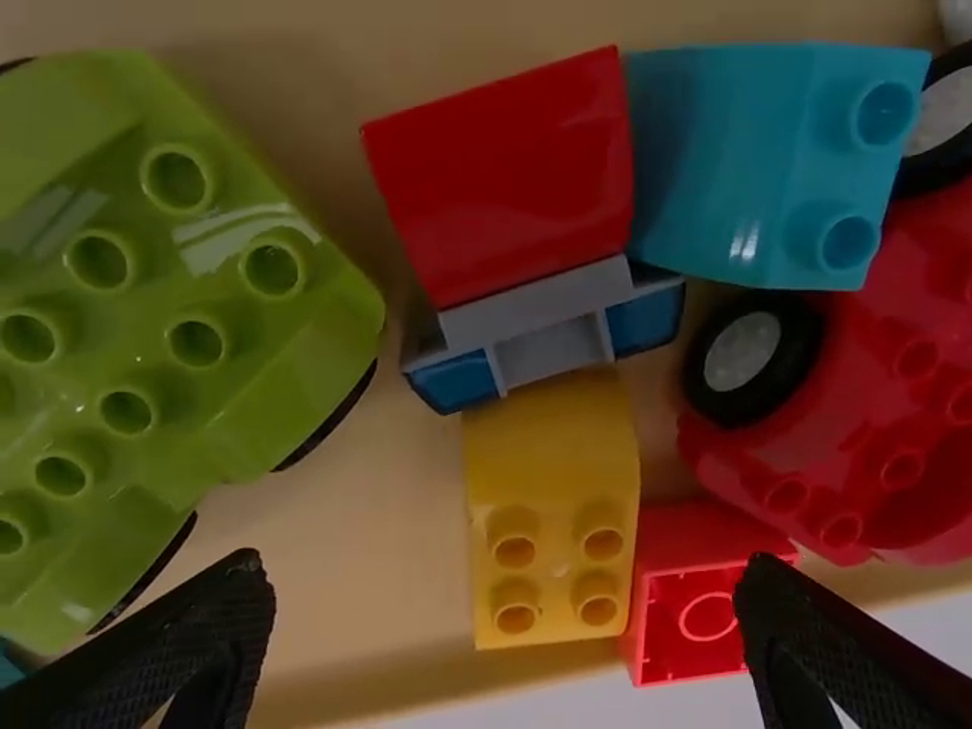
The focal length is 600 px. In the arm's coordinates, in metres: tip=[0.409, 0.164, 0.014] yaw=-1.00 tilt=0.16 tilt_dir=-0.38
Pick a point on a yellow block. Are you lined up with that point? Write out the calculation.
Yellow block: at (552, 508)
Where the gripper would land: (492, 534)
Gap right in the picture ≈ 0.011 m
Gap up in the picture ≈ 0.004 m
Picture right, in the arm's axes = (cos(yaw), sin(yaw)) = (cos(-1.00), sin(-1.00)) = (0.540, -0.841)
Picture up, in the arm's axes = (-sin(yaw), cos(yaw)) = (0.841, 0.540)
Move = gap right * picture right + gap up * picture up = 0.011 * (0.540, -0.841) + 0.004 * (0.841, 0.540) = (0.009, -0.007) m
New position = tip + move = (0.409, 0.164) + (0.009, -0.007) = (0.418, 0.157) m
Length of the move = sqrt(0.009^2 + (-0.007)^2) = 0.011 m
Lined up (within 0.02 m)? 0.011 < 0.02, so yes
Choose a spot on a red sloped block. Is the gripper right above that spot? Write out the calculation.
Red sloped block: at (508, 175)
Where the gripper would land: (492, 534)
Gap right in the picture ≈ 0.002 m
Gap up in the picture ≈ 0.062 m
Picture right, in the arm's axes = (cos(yaw), sin(yaw)) = (cos(-1.00), sin(-1.00)) = (0.540, -0.841)
Picture up, in the arm's axes = (-sin(yaw), cos(yaw)) = (0.841, 0.540)
Move = gap right * picture right + gap up * picture up = 0.002 * (0.540, -0.841) + 0.062 * (0.841, 0.540) = (0.053, 0.032) m
New position = tip + move = (0.409, 0.164) + (0.053, 0.032) = (0.462, 0.196) m
Length of the move = sqrt(0.053^2 + 0.032^2) = 0.062 m
Lined up (within 0.02 m)? 0.062 >= 0.02, so no
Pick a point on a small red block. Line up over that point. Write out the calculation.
Small red block: at (691, 600)
Where the gripper would land: (492, 534)
Gap right in the picture ≈ 0.040 m
Gap up in the picture ≈ -0.020 m
Picture right, in the arm's axes = (cos(yaw), sin(yaw)) = (cos(-1.00), sin(-1.00)) = (0.540, -0.841)
Picture up, in the arm's axes = (-sin(yaw), cos(yaw)) = (0.841, 0.540)
Move = gap right * picture right + gap up * picture up = 0.040 * (0.540, -0.841) + (-0.020) * (0.841, 0.540) = (0.005, -0.044) m
New position = tip + move = (0.409, 0.164) + (0.005, -0.044) = (0.414, 0.120) m
Length of the move = sqrt(0.005^2 + (-0.044)^2) = 0.044 m
Lined up already (within 0.02 m)? 0.044 >= 0.02, so no
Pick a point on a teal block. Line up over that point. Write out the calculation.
Teal block: at (773, 160)
Where the gripper would land: (492, 534)
Gap right in the picture ≈ 0.037 m
Gap up in the picture ≈ 0.064 m
Picture right, in the arm's axes = (cos(yaw), sin(yaw)) = (cos(-1.00), sin(-1.00)) = (0.540, -0.841)
Picture up, in the arm's axes = (-sin(yaw), cos(yaw)) = (0.841, 0.540)
Move = gap right * picture right + gap up * picture up = 0.037 * (0.540, -0.841) + 0.064 * (0.841, 0.540) = (0.074, 0.003) m
New position = tip + move = (0.409, 0.164) + (0.074, 0.003) = (0.483, 0.167) m
Length of the move = sqrt(0.074^2 + 0.003^2) = 0.074 m
Lined up already (within 0.02 m)? 0.074 >= 0.02, so no
